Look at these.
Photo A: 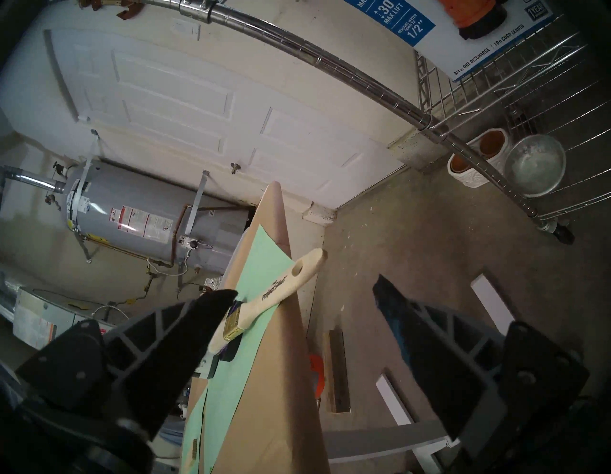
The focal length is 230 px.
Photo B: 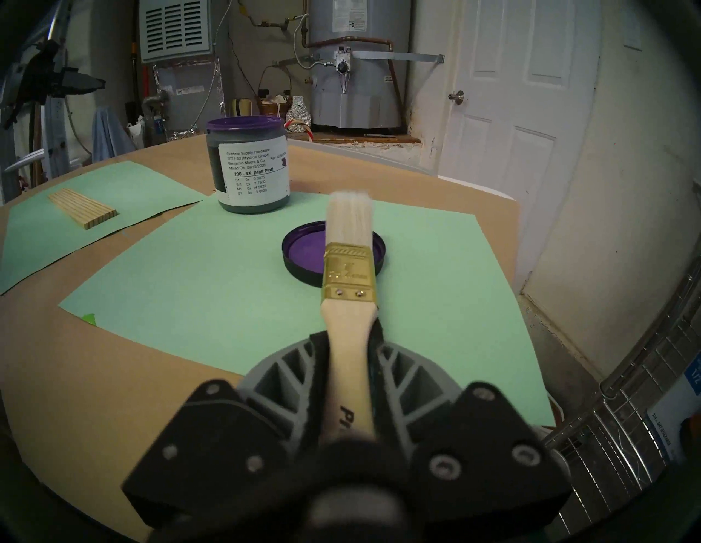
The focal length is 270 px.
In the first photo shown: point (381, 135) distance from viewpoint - 41.1 inches
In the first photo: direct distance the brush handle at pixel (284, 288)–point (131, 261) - 94.8 inches
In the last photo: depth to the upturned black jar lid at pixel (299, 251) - 7.3 inches
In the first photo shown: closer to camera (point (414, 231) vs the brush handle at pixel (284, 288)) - the brush handle at pixel (284, 288)
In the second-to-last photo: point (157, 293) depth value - 78.9 inches
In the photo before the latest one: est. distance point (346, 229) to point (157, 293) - 70.5 inches
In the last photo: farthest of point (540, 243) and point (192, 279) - point (540, 243)
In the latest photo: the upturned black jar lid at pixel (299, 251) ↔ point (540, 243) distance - 41.5 inches
